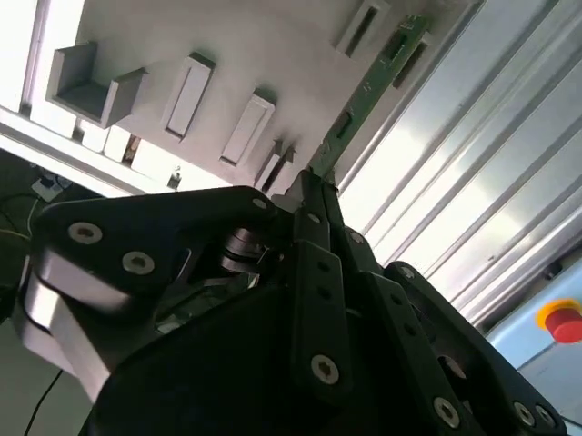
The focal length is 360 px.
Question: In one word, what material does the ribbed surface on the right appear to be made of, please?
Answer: Metal

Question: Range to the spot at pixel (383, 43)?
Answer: 9.0 inches

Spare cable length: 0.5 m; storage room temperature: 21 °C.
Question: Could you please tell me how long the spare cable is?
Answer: 0.5 m

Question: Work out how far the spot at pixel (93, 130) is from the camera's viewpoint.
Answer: 10.8 inches

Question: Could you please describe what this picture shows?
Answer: A black robotic gripper holds a narrow green circuit board above a grey plate with slots and raised blocks, beside a ribbed metal surface.

